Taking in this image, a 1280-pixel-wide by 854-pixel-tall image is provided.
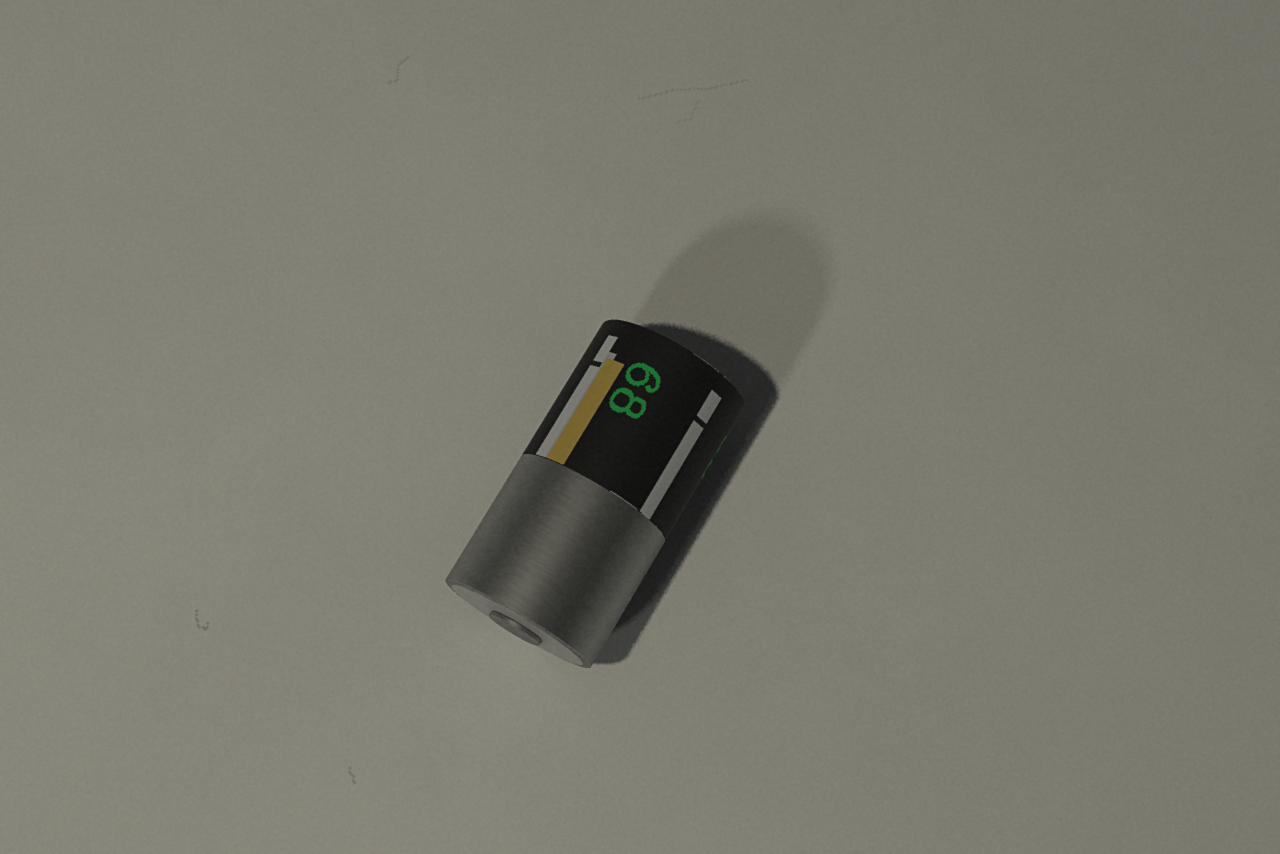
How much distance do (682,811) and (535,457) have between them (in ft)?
0.251

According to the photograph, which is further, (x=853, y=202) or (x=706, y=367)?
(x=853, y=202)

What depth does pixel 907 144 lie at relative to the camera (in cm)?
45.5

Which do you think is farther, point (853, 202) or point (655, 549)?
point (853, 202)

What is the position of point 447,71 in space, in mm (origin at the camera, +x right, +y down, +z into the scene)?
(-42, -77, 459)

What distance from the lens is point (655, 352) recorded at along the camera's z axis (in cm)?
40.9

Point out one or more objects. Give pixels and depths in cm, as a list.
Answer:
- battery (597,491): 40.2 cm

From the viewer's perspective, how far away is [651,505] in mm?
406

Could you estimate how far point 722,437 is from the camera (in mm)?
418

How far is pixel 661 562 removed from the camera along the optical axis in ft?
1.417

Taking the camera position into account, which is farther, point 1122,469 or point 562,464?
point 1122,469

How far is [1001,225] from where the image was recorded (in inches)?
17.74

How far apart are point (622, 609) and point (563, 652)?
1.4 centimetres

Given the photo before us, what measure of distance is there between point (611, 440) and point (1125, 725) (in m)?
0.119

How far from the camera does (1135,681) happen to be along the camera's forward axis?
0.426 metres

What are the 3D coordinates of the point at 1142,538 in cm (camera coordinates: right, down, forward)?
(10.3, 2.3, 43.4)

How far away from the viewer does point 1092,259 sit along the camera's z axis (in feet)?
1.472

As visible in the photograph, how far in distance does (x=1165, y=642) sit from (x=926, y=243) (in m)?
0.096
